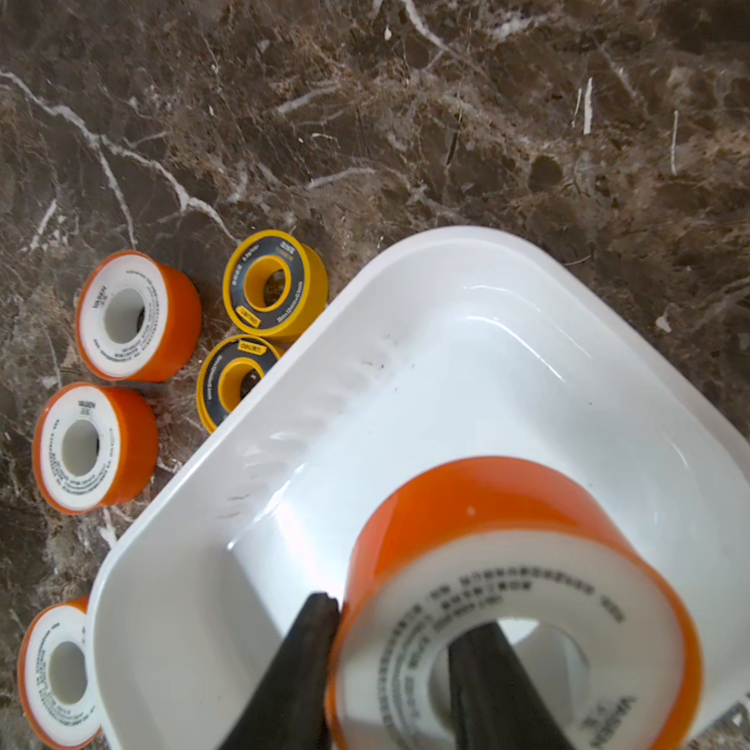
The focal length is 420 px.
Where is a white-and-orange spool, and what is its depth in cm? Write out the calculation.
Position in the image: (97, 428)
Endpoints: (34, 443), (156, 458)
Apparent size = sqrt((156 - 34)^2 + (458 - 443)^2) = 123 px
Physical size: about 7.8 cm
Depth = focal length * physical size / apparent size = 420 * 7.8 / 123 = 26.6 cm
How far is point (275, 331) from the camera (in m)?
0.221
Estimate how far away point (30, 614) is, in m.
0.280
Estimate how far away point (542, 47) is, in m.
0.211
